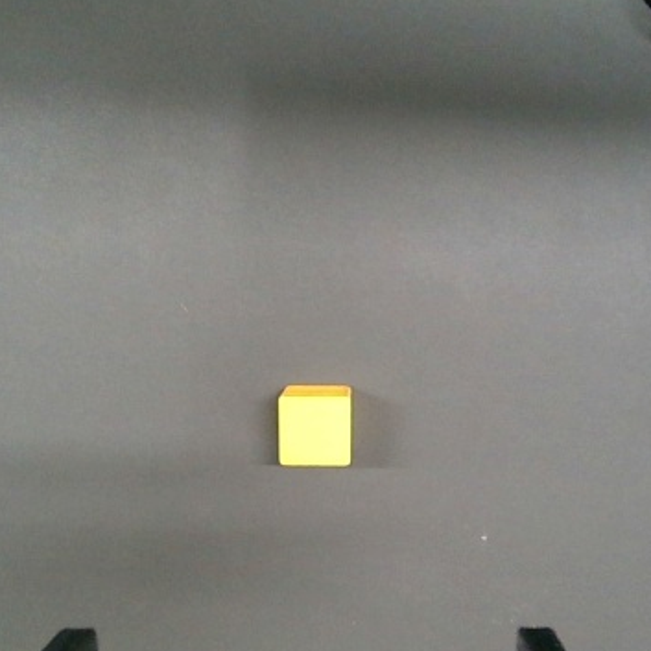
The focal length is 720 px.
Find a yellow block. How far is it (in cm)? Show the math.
Position in the image: (312, 412)
Edges: (279, 426), (351, 426)
Span in the image = 351 − 279 = 72 px
Actual span ≈ 5.0 cm
Distance from the camera = focal length × actual span ÷ span in the image = 720 × 5.0 ÷ 72 = 50.0 cm
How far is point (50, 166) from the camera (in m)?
0.523
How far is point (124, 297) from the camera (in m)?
0.538
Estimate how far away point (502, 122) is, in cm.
51.8
